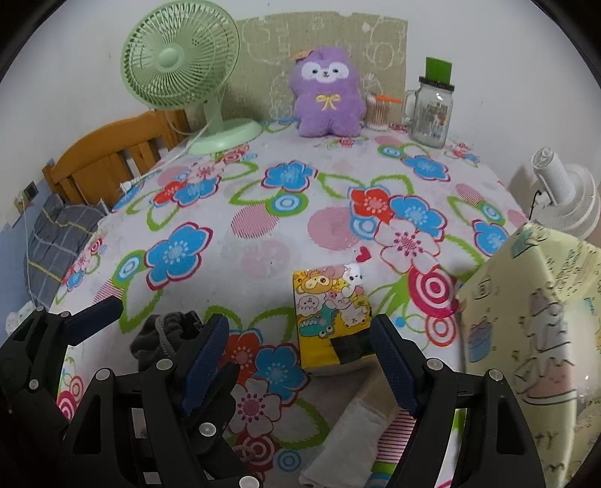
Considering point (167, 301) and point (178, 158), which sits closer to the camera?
point (167, 301)

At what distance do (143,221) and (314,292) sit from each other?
0.275 metres

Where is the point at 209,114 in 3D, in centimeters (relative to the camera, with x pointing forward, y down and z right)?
(39.0, -29.9, -18.6)

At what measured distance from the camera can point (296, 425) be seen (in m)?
0.122

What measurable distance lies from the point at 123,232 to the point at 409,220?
0.381 meters

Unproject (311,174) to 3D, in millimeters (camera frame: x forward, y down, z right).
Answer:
(309, -116, 17)

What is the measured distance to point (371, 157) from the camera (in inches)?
13.23

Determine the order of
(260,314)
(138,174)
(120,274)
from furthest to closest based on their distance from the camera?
(138,174) > (120,274) > (260,314)

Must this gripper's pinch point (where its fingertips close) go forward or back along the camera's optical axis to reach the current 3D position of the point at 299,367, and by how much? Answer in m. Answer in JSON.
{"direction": "forward", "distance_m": 0.020}

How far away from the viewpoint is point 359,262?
20.5 centimetres

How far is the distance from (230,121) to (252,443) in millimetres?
575

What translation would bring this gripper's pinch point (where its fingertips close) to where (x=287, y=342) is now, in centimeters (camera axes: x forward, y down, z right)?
(3.2, 2.6, -1.0)

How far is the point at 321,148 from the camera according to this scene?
36.6 centimetres

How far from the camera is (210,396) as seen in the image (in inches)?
3.40

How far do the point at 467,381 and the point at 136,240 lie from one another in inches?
13.57

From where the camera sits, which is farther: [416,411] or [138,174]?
[138,174]

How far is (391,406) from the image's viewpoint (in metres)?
0.115

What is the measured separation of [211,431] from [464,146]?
621 millimetres

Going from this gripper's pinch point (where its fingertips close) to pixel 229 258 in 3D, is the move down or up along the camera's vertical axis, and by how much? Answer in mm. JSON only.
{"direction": "up", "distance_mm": 35}

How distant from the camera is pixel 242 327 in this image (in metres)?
0.172

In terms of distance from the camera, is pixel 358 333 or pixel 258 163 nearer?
pixel 358 333

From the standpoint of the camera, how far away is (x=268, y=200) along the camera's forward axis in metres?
0.275

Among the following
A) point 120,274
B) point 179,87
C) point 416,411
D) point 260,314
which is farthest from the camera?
point 179,87

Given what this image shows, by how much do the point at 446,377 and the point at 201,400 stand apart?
0.306 feet

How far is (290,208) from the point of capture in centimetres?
26.0

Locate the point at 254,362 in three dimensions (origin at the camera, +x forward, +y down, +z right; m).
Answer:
(0.154, 0.076, -0.032)

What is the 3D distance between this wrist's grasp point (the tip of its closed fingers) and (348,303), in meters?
0.041
